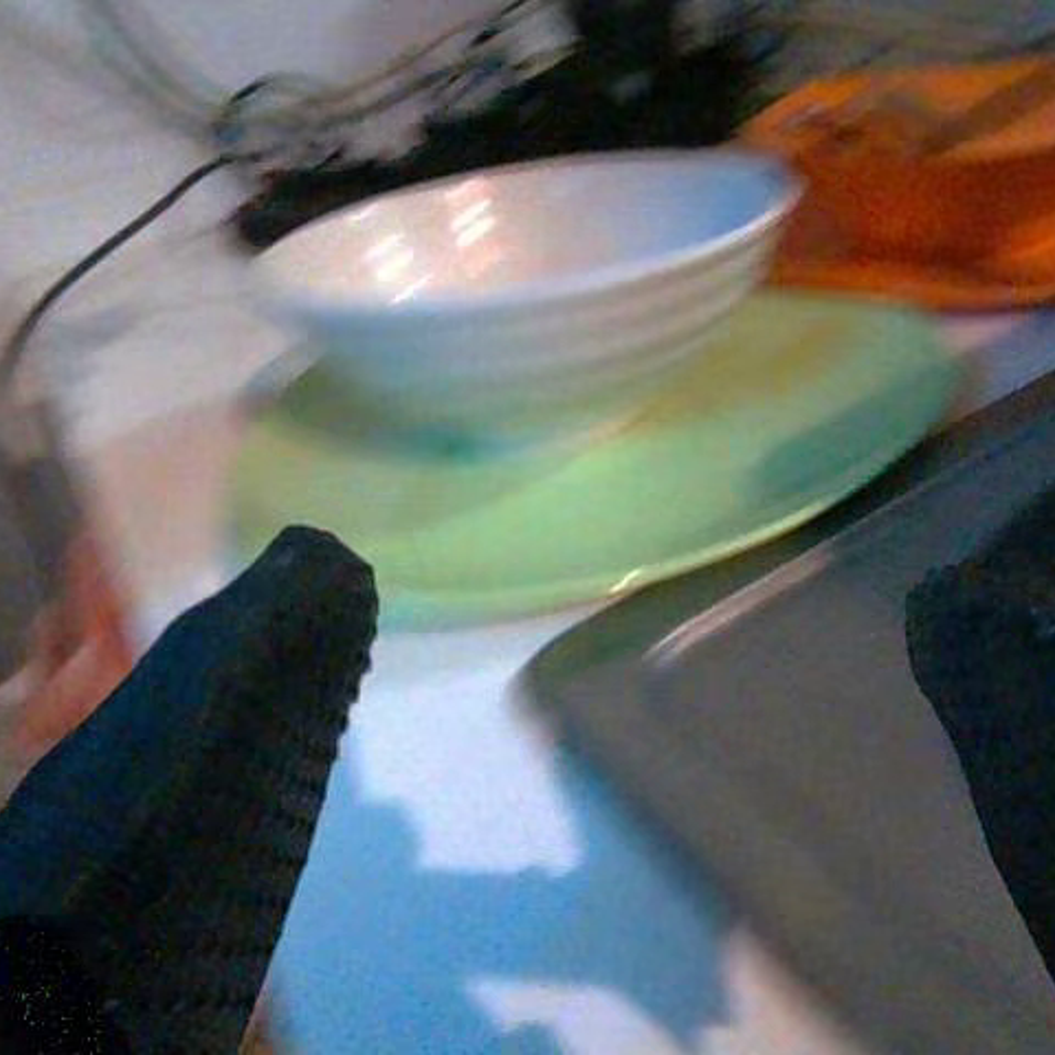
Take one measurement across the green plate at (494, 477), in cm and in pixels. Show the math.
Physical size ≈ 20.9 cm
Edges: (231, 522), (948, 401)
Size in the image = √((948 − 231)² + (522 − 401)²) = 727 px
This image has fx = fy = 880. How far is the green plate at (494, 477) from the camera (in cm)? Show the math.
Distance from the camera = focal length × physical size / size in the image = 880 × 20.9 / 727 = 25.3 cm
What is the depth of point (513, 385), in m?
0.228
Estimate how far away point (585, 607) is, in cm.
21.2
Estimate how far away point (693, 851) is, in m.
0.153
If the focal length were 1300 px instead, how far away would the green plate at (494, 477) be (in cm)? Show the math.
Distance from the camera = focal length × physical size / size in the image = 1300 × 20.9 / 727 = 37.4 cm
